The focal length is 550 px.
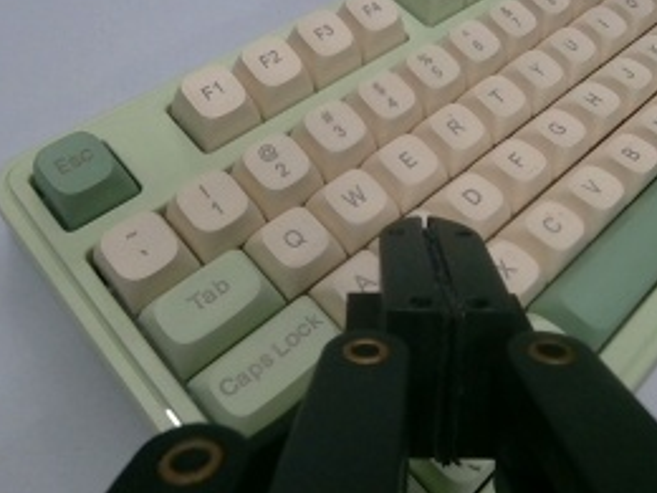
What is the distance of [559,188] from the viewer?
14.3 centimetres

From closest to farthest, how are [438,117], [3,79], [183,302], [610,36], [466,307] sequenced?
[466,307], [183,302], [438,117], [610,36], [3,79]

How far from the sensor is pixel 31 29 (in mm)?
212

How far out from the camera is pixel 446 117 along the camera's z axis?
151 mm

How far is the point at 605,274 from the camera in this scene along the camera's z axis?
0.130m

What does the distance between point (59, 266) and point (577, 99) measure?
0.482 feet

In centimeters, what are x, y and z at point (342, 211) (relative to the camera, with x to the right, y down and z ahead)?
(0.4, -0.9, 13.4)

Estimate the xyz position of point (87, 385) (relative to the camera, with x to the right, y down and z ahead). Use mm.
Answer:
(-60, 35, 142)

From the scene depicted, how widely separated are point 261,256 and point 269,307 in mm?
12

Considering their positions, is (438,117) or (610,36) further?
(610,36)

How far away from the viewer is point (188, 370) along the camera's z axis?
0.387ft

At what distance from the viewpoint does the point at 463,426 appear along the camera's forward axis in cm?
7.4

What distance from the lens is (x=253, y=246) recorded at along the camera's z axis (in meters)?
0.130

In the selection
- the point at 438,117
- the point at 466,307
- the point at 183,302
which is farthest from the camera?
the point at 438,117

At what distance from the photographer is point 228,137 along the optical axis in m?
0.147

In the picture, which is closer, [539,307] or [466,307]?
[466,307]

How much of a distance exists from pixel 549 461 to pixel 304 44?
0.429 feet

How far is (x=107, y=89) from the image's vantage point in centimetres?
19.7

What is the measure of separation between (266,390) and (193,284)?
0.029m

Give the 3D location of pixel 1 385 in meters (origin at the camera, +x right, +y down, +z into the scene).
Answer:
(-0.081, 0.034, 0.142)

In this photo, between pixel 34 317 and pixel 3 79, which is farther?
pixel 3 79

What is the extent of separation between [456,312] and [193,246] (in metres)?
0.075

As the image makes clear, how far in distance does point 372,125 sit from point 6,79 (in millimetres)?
136
